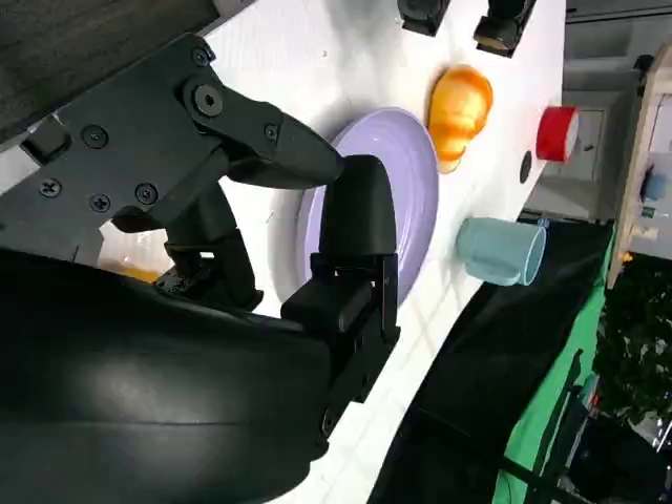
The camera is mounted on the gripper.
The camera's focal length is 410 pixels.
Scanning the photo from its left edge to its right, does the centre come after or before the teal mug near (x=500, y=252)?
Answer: before
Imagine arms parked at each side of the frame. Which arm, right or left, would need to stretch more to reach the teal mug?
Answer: left
